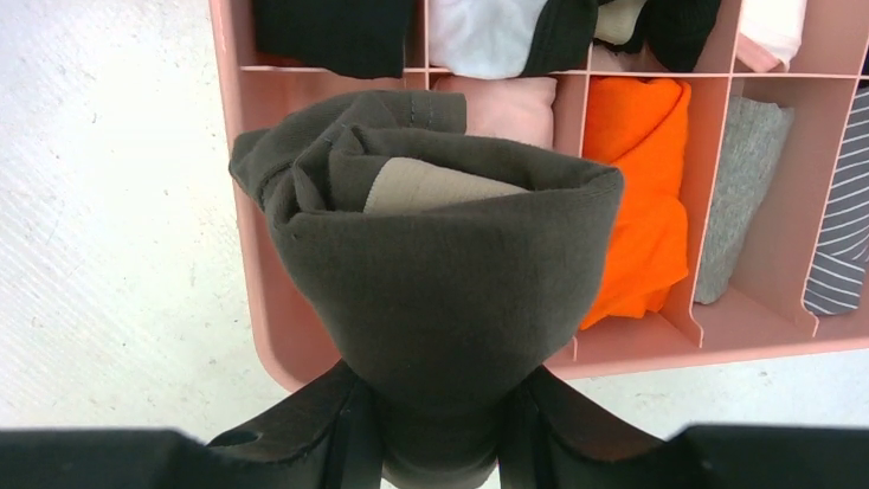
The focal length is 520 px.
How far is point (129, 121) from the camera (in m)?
0.223
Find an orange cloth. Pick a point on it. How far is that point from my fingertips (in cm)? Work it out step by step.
Where the fingertips would meet: at (440, 335), depth ~ 14.9 cm
Orange cloth: at (637, 109), depth ~ 19.1 cm
Forward = object depth - fingertip depth = 19.1 - 14.9 = 4.2 cm
Right of the fingertips ~ 7.3 cm
Down from the fingertips ~ -7.9 cm
Distance = sqrt(forward**2 + right**2 + down**2) = sqrt(4.2**2 + 7.3**2 + (-7.9)**2) = 11.5 cm
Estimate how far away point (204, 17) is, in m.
0.216
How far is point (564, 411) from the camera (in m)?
0.087
